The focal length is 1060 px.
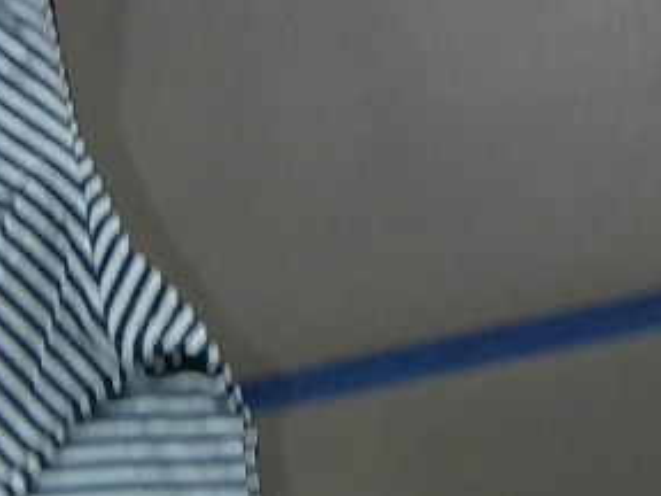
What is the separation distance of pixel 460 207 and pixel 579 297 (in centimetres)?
3.9

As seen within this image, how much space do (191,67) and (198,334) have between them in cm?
8.1

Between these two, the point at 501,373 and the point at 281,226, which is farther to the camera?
the point at 281,226

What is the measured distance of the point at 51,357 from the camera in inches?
11.70

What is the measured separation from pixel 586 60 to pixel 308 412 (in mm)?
121

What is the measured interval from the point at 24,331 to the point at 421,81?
133 mm

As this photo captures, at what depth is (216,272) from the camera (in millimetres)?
300

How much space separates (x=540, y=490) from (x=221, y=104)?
13.9cm

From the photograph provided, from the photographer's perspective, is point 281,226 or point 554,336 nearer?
point 554,336

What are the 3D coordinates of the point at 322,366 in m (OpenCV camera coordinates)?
(-0.002, 0.032, 0.288)

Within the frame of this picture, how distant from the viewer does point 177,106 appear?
313mm

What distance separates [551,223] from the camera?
281 mm

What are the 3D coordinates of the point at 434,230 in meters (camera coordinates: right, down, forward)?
(0.028, -0.005, 0.288)

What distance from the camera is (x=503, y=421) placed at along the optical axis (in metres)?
0.274

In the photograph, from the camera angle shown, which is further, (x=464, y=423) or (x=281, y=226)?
(x=281, y=226)

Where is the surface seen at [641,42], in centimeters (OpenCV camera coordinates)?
(8.3, -5.5, 28.5)

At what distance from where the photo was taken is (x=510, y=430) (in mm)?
274

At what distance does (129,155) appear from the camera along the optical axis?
31.3cm

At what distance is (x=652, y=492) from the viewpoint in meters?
0.263

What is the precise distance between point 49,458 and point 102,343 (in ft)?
0.113

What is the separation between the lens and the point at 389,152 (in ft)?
0.969
